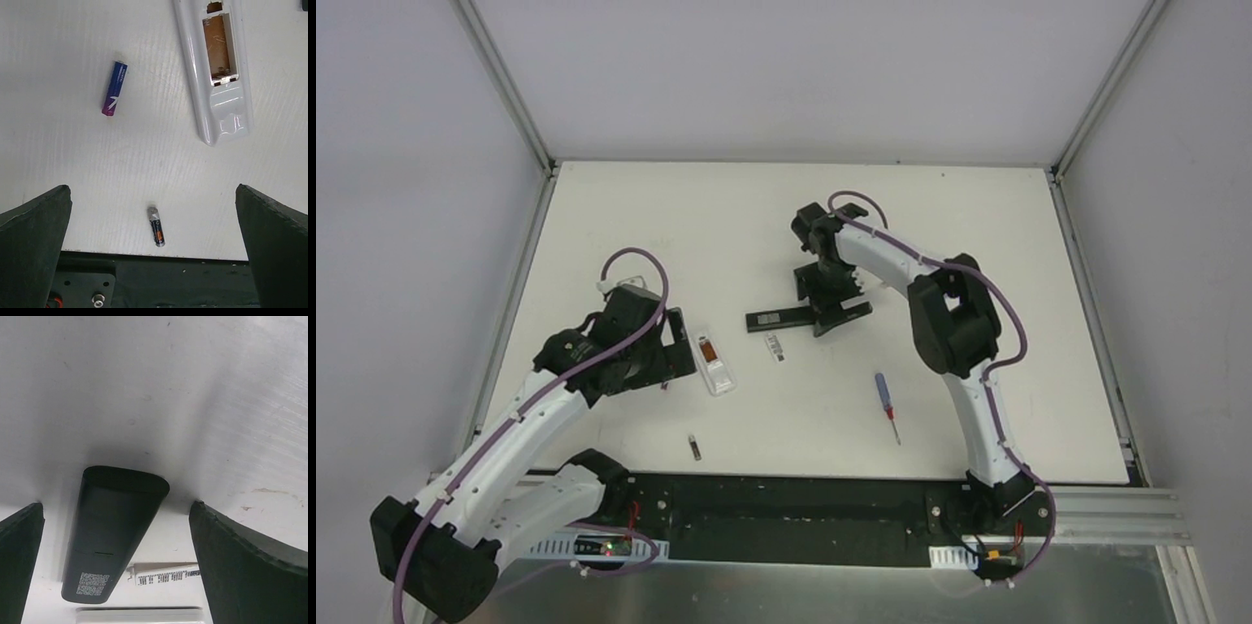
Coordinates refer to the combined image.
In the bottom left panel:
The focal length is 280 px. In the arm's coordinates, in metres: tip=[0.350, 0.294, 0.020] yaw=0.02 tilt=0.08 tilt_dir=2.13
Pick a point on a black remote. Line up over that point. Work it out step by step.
Black remote: pixel (113, 534)
Spot straight below the gripper: (116, 505)
Gap right in the picture ≈ -0.001 m
Gap up in the picture ≈ -0.010 m
Picture right, in the arm's axes = (cos(yaw), sin(yaw)) = (cos(0.02), sin(0.02)) = (1.000, 0.020)
Picture up, in the arm's axes = (-sin(yaw), cos(yaw)) = (-0.020, 1.000)
Move = gap right × picture right + gap up × picture up = -0.001 × (1.000, 0.020) + (-0.010) × (-0.020, 1.000) = (-0.001, -0.010) m
Goal = tip + move = (0.350, 0.294) + (-0.001, -0.010) = (0.349, 0.284) m
Length of the move = √((-0.001)² + (-0.010)²) = 0.010 m
Already lined up (within 0.02 m)? 0.010 < 0.02, so yes
